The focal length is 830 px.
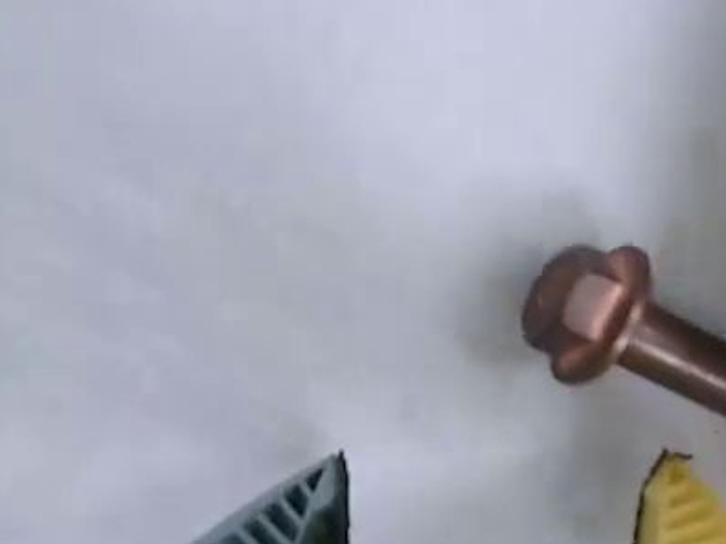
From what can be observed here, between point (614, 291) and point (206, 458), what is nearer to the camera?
point (614, 291)

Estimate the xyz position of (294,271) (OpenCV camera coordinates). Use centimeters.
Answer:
(-1.0, 0.0, 12.1)

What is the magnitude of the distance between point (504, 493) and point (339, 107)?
0.212 feet

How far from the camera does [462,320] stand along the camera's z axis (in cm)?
12.3

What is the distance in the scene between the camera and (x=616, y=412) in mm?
126

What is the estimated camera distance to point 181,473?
0.422 ft

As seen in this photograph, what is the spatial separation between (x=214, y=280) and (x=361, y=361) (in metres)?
0.025

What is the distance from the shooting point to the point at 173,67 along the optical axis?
4.53 inches

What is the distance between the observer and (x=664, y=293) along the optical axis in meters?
0.122

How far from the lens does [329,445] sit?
128 millimetres

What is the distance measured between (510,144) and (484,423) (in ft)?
0.139

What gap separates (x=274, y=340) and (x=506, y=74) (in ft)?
0.165

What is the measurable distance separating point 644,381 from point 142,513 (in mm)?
81

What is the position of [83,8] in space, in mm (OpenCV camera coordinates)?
(-36, -34, 114)

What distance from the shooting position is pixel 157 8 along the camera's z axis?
0.373 feet

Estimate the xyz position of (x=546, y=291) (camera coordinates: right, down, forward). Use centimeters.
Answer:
(2.5, 0.3, 11.3)

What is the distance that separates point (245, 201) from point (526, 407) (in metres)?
0.052

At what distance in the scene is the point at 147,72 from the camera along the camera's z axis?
0.115 metres

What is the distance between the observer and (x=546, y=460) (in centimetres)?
12.8
